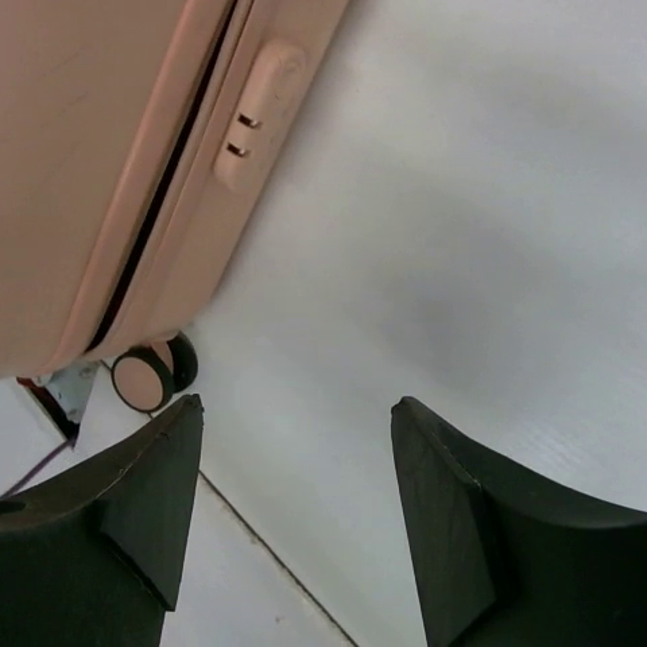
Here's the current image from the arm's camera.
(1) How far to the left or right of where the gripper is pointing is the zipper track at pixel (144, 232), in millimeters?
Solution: left by 85 millimeters
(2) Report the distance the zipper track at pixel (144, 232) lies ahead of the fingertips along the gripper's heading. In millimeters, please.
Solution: approximately 153 millimeters
